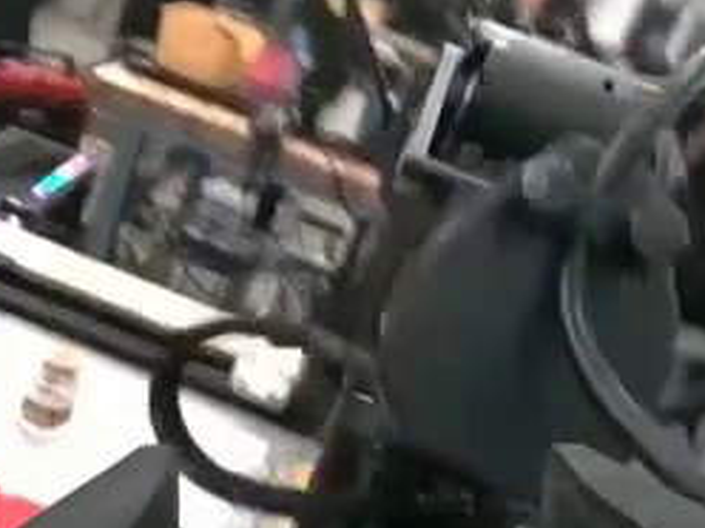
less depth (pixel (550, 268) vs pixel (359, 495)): pixel (550, 268)
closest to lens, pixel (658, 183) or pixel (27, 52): pixel (658, 183)
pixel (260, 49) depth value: 221.6 cm
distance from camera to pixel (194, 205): 303.7 cm
